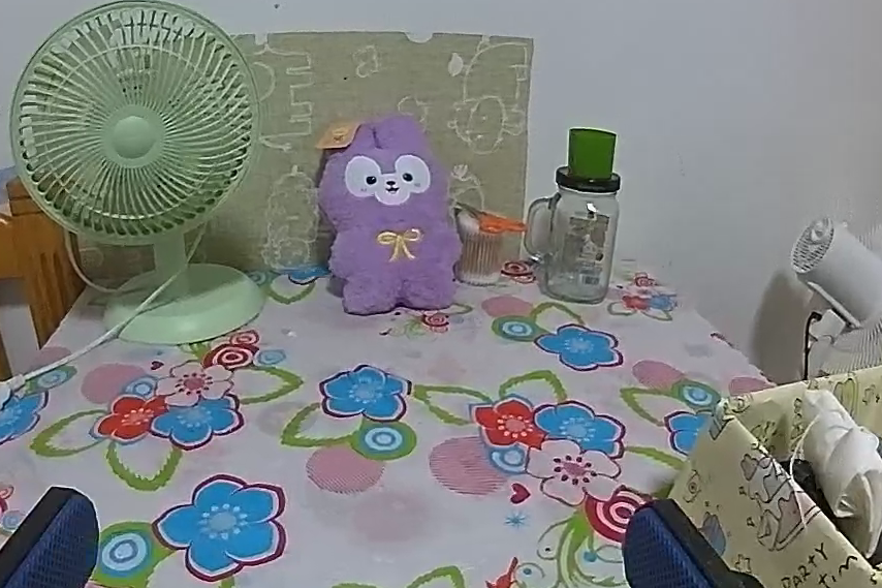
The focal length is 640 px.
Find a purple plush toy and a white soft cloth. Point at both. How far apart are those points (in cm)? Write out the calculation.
Purple plush toy: pixel (387, 208), depth: about 64.1 cm
White soft cloth: pixel (841, 450), depth: about 23.9 cm
Offset across the image: about 26.8 cm
Depth offset = 64.1 - 23.9 = 40.2 cm
Straight-line distance = sqrt(offset across the image^2 + depth offset^2) = sqrt(26.8^2 + 40.2^2) = 48.3 cm
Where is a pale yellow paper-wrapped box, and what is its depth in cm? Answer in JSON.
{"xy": [772, 534], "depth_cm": 25.4}
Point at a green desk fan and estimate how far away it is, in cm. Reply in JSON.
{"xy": [134, 110], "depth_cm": 46.5}
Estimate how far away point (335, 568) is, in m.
0.346
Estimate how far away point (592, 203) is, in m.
0.632
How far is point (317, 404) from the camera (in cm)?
50.4
